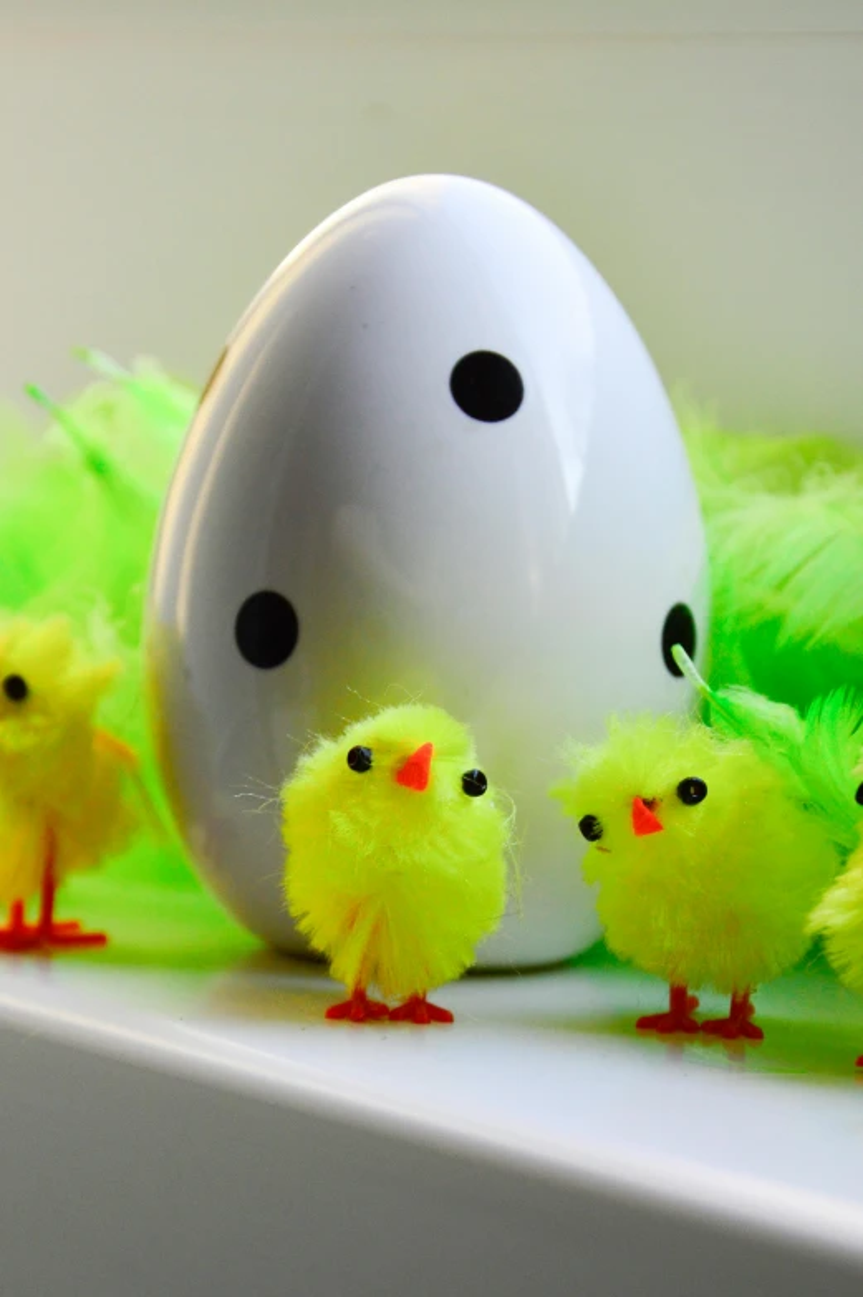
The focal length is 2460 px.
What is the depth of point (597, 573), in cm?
30.3
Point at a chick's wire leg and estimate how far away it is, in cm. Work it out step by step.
Pixel: (47, 908)
Endpoints: (47, 830), (70, 945)
Span in the image = √((70 − 47)² + (945 − 830)²) = 117 px
Real span ≈ 1.5 cm
Distance from the camera = focal length × real span / span in the image = 2460 × 1.5 / 117 = 31.5 cm
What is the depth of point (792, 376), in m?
0.379
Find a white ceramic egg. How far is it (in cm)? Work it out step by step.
Pixel: (421, 534)
Endpoints: (295, 945), (501, 196)
Span in the image = √((501 − 295)² + (945 − 196)²) = 777 px
Real span ≈ 9.6 cm
Distance from the camera = focal length × real span / span in the image = 2460 × 9.6 / 777 = 30.4 cm
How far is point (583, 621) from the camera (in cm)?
30.2
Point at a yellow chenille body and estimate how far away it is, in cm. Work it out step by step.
Pixel: (393, 853)
Endpoints: (386, 711), (403, 996)
Span in the image = √((403 − 386)² + (996 − 711)²) = 286 px
Real span ≈ 3.3 cm
Distance from the camera = focal length × real span / span in the image = 2460 × 3.3 / 286 = 28.4 cm
